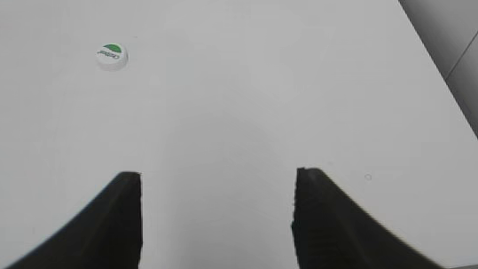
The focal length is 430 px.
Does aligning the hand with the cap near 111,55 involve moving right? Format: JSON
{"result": false}
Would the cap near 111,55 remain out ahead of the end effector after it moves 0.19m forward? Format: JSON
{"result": true}
